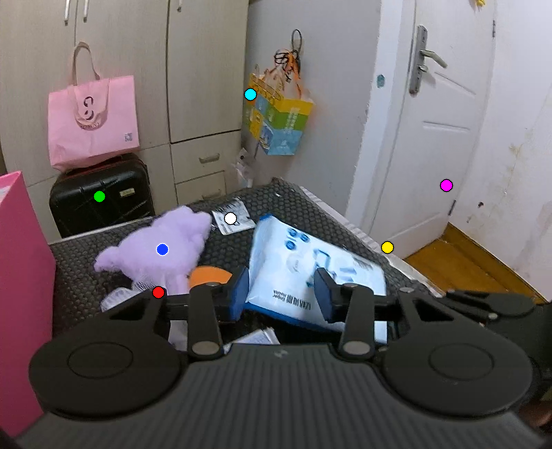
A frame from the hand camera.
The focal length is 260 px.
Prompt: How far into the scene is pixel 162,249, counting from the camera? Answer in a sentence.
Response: The camera is 20.0 centimeters from pixel 162,249.

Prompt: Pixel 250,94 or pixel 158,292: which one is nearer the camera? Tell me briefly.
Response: Looks like pixel 158,292.

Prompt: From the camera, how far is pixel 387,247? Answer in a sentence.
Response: The depth is 103.8 centimeters.

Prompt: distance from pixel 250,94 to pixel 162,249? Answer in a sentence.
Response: It comes to 78.9 centimeters.

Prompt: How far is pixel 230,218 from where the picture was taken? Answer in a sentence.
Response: Its depth is about 29.1 centimeters.

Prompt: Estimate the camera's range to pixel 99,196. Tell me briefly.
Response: Maybe 64.6 centimeters.

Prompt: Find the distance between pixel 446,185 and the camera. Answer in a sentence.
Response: The depth is 106.7 centimeters.

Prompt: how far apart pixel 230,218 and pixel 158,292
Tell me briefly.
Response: About 20.1 centimeters apart.

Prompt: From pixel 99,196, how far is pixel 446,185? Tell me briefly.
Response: 143.1 centimeters or so.

